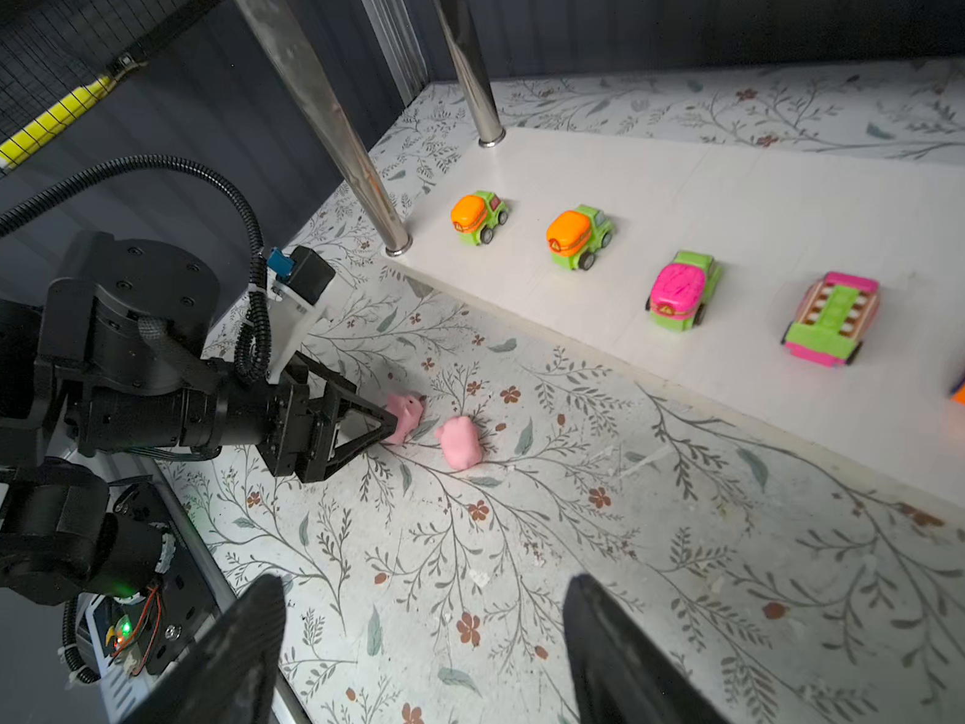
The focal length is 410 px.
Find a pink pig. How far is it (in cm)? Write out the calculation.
Location: (456, 434)
Edges: (450, 419), (471, 466)
Span in pixels = sqrt((471 - 450)^2 + (466 - 419)^2) = 51 px
Physical span: about 3.9 cm
Depth = focal length * physical span / span in pixels = 410 * 3.9 / 51 = 31.4 cm
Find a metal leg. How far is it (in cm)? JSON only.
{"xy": [280, 24], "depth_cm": 27.2}
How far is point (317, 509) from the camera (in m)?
0.380
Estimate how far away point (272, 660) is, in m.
0.088
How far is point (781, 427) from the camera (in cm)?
21.4
